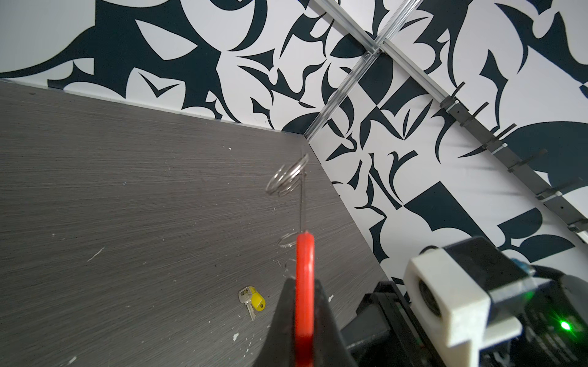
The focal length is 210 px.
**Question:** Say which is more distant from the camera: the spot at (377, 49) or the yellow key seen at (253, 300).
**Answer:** The farther one is the spot at (377, 49).

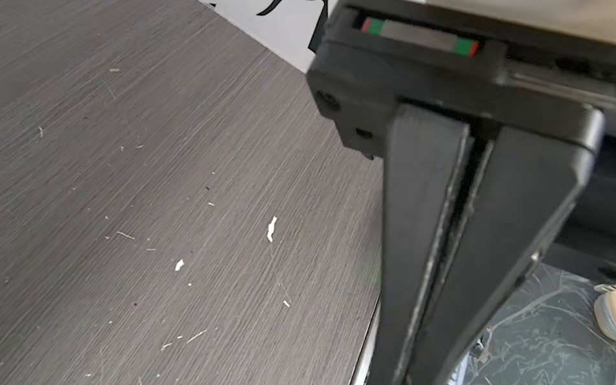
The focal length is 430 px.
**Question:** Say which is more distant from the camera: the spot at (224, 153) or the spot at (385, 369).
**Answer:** The farther one is the spot at (224, 153).

